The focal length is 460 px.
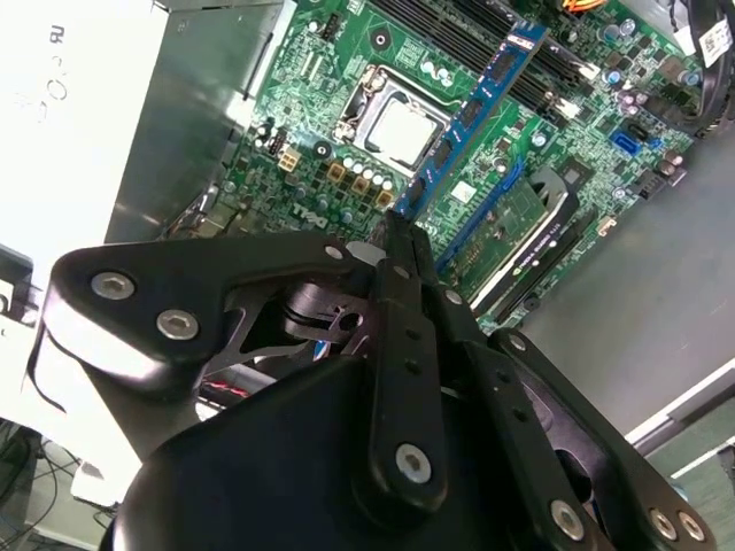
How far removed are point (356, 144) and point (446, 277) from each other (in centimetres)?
10.5

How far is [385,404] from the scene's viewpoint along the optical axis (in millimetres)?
71

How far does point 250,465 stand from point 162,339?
0.077 ft

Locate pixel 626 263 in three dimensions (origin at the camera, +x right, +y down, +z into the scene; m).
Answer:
(0.164, -0.006, 0.285)

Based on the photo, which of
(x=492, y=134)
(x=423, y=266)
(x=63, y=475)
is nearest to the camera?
(x=423, y=266)

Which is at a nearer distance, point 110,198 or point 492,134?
point 110,198

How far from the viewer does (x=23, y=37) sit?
13.9 cm

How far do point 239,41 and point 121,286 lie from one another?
18.7 centimetres

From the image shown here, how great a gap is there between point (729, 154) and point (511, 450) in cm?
26.5

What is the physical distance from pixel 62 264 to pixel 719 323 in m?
0.249

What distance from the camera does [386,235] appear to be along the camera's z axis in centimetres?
14.7

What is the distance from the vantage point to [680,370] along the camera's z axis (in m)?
0.203

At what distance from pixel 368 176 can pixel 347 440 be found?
242 mm

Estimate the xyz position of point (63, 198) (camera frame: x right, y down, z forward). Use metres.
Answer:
(-0.113, -0.028, 0.168)

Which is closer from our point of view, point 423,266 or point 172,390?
point 172,390

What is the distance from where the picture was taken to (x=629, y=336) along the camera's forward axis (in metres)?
0.256

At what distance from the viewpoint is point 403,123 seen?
278 mm

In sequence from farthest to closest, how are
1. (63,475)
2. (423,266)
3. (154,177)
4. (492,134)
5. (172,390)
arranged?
(63,475) > (492,134) > (154,177) > (423,266) > (172,390)

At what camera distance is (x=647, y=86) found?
10.24 inches

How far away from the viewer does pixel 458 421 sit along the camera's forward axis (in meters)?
0.087

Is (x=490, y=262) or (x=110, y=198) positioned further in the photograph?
(x=490, y=262)

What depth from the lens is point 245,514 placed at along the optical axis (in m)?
0.054

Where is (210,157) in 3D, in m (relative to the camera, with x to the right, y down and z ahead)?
(-0.097, -0.072, 0.284)
